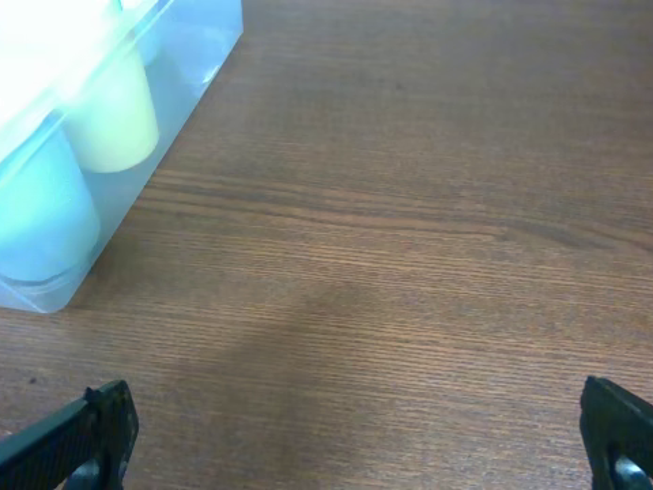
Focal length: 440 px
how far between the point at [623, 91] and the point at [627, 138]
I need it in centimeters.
Estimated: 6.1 centimeters.

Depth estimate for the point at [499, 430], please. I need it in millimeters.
Somewhere near 197 millimeters.

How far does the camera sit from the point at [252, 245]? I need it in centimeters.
The depth is 26.0 centimeters.

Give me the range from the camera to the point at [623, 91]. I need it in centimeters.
That's 35.1 centimeters.

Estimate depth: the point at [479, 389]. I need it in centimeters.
The point at [479, 389] sits about 20.8 centimeters away.

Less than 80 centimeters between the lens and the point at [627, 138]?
Yes.

